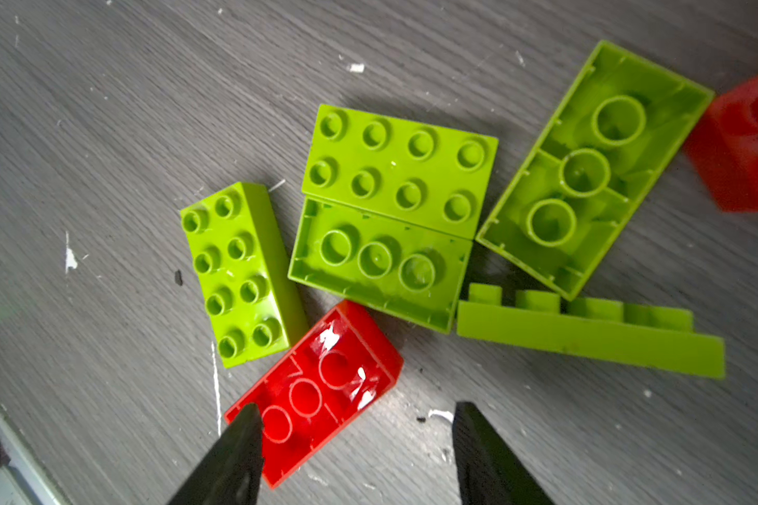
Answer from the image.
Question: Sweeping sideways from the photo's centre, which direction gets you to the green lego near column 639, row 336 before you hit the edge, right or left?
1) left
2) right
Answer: 2

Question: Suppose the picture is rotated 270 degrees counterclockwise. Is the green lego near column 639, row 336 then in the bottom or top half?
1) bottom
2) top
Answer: 1

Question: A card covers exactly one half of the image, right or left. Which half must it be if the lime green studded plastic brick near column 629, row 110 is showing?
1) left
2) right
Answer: 1

